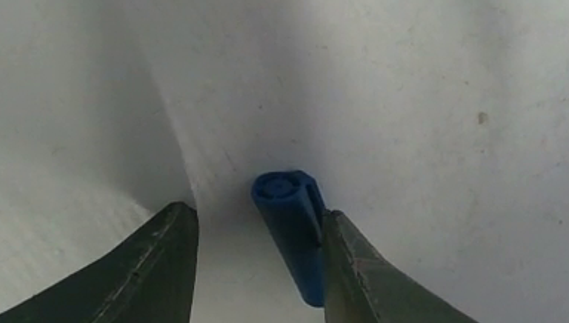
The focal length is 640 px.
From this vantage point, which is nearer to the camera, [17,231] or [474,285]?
[17,231]

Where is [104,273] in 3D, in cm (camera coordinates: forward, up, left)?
(10.0, -1.7, 2.8)

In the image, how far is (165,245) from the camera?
115 mm

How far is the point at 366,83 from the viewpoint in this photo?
14.1 cm

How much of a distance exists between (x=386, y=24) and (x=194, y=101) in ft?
0.141

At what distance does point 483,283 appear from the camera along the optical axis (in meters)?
0.193

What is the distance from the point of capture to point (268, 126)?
14.2cm

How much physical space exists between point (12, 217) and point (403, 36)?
0.307 feet

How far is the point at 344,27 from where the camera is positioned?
0.432 ft

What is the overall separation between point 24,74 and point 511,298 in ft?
0.513

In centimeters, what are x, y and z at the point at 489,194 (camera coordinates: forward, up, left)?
(17.1, -0.9, -5.4)

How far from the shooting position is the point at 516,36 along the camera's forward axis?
143 mm

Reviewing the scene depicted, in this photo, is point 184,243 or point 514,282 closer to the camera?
point 184,243

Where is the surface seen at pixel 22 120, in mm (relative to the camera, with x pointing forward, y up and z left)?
(127, 8, 52)

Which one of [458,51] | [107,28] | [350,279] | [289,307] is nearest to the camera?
[350,279]

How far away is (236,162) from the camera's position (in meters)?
0.145

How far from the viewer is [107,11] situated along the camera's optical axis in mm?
118

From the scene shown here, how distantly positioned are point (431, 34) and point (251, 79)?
40 mm

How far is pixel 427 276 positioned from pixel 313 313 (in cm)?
3.4

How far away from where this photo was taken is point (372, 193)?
0.161 meters

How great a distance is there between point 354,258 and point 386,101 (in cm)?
4.9

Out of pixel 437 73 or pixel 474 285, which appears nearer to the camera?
pixel 437 73

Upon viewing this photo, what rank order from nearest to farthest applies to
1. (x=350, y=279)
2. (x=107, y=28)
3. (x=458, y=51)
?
1. (x=350, y=279)
2. (x=107, y=28)
3. (x=458, y=51)
